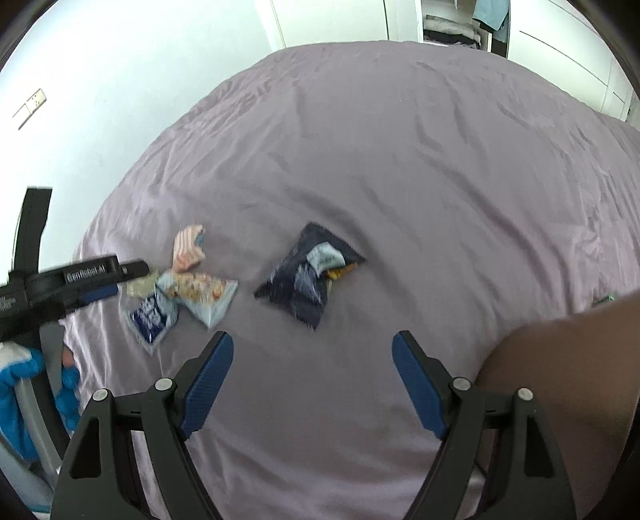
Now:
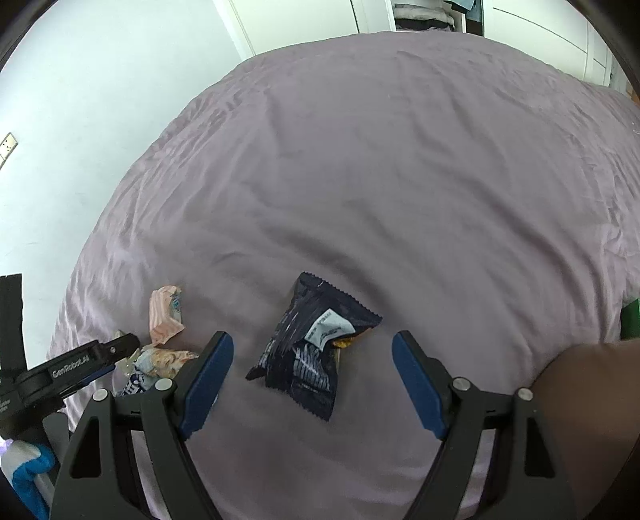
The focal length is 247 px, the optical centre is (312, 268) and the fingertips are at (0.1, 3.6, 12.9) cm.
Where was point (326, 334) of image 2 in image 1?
[322, 261]
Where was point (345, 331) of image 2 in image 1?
[338, 263]
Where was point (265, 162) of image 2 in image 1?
[289, 140]
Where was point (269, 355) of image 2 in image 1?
[276, 275]
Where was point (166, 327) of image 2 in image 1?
[189, 255]
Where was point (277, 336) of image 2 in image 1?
[283, 264]
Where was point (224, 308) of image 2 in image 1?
[241, 244]
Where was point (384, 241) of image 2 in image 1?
[376, 207]
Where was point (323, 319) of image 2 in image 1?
[321, 247]
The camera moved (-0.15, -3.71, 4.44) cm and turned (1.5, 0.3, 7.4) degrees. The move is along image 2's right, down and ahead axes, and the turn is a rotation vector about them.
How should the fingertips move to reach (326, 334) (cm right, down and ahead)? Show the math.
Same point in image 1: (322, 261)
Lens distortion: small
With the camera's turn undone = (322, 261) rotated by (-1.5, -0.3, -7.4) degrees = (320, 266)
Parallax in y = 266 - 334 = -68 px
Pixels from centre = 266 - 268 = -2 px
Depth = (focal length * move down - pixels from centre * move ahead) / parallax = (247 * (-3.71) - (-2) * 4.44) / (-68) = (-916.37 - (-8.88)) / (-68) = -907.49 / (-68) = 13.3 cm
Right of the camera = (x - centre x) * depth / focal length = (326 - 312) * 13.3 / 247 = 0.8 cm
Down from the camera = (y - centre y) * depth / focal length = (334 - 268) * 13.3 / 247 = 3.6 cm
Offset = (right, down, depth) - fingertips = (0.8, 3.6, 13.3) - (0.1, 3.6, 12.9) = (0.7, 0.0, 0.4) cm
Between the fingers? yes
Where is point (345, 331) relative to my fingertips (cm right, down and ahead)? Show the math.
Same point in image 1: (338, 263)
Lens distortion: small
With the camera's turn undone = (338, 263) rotated by (-1.5, -0.3, -7.4) degrees = (336, 266)
Parallax in y = 266 - 331 = -65 px
Pixels from centre = 266 - 268 = -2 px
Depth = (focal length * move down - pixels from centre * move ahead) / parallax = (247 * (-3.71) - (-2) * 4.44) / (-65) = (-916.37 - (-8.88)) / (-65) = -907.49 / (-65) = 14.0 cm
Right of the camera: about 2.0 cm
Down from the camera: about 3.7 cm
Offset = (right, down, depth) - fingertips = (2.0, 3.7, 14.0) - (0.1, 3.6, 12.9) = (1.9, 0.1, 1.1) cm
Between the fingers? maybe
